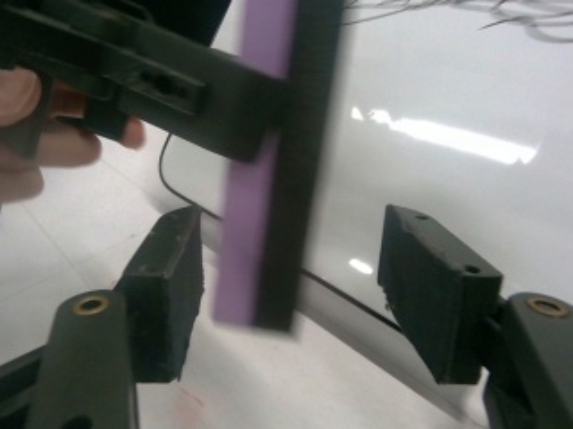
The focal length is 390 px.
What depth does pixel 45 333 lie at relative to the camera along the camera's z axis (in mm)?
223

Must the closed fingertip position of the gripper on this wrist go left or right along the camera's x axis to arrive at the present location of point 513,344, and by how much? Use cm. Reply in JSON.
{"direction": "right", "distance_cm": 3.6}

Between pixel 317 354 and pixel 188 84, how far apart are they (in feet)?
0.564

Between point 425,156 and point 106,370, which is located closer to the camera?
point 106,370

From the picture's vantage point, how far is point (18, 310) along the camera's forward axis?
237mm

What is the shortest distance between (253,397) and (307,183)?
14.0cm

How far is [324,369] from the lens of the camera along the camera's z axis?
20.8 centimetres

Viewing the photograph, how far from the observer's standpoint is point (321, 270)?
22.5 cm

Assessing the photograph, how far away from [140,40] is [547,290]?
180 mm

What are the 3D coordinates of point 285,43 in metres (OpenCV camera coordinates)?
(0.000, -0.040, 0.092)

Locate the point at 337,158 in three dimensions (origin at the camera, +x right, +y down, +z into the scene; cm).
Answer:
(3.0, -3.4, 23.7)

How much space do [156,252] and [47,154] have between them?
10.2 cm

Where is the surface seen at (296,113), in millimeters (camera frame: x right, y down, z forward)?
(2, -24, 94)

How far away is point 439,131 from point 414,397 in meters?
0.135

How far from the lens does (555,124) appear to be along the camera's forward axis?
7.19 inches

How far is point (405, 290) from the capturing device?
0.092m

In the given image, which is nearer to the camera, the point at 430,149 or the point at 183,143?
the point at 430,149

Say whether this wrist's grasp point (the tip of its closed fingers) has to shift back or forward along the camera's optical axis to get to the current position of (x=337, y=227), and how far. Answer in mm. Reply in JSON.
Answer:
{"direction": "forward", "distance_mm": 114}

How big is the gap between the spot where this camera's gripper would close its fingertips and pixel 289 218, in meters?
0.014

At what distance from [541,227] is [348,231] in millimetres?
89

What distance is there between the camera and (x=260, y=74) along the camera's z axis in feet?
0.292

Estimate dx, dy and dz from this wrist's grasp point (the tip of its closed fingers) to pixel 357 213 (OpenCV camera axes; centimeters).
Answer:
(3.9, -0.7, 10.9)

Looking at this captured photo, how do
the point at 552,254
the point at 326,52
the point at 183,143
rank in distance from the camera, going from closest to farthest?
1. the point at 326,52
2. the point at 552,254
3. the point at 183,143

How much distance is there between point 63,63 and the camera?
8.4 centimetres

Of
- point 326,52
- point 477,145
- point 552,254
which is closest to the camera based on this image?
point 326,52

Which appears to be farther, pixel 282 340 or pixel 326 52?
pixel 282 340

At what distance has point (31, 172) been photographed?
0.479 feet
